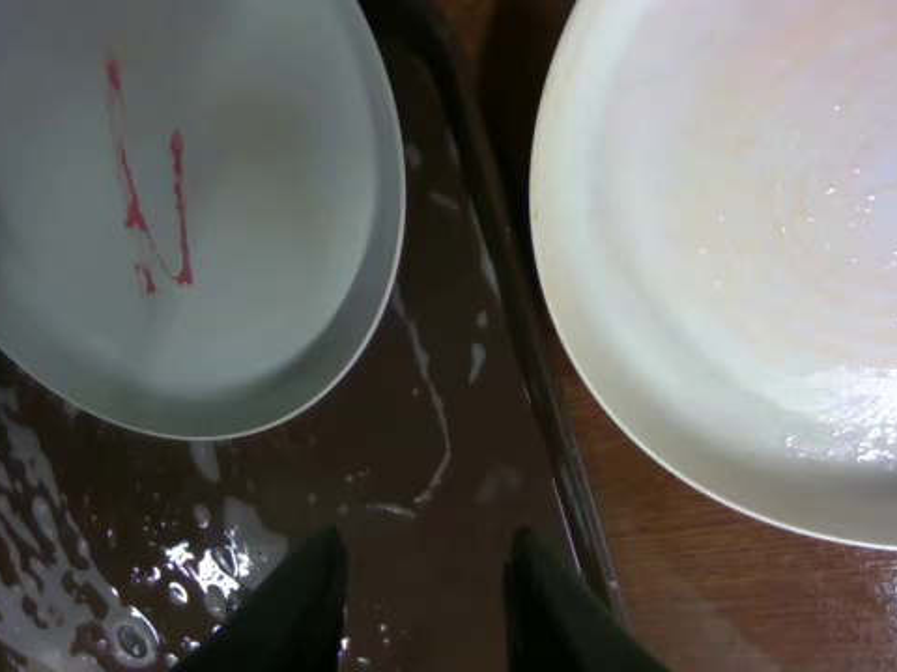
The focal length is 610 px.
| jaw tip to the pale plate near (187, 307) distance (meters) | 0.168 |
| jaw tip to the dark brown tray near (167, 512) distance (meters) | 0.204 |
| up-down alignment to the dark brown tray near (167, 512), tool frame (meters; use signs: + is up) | -0.108 |
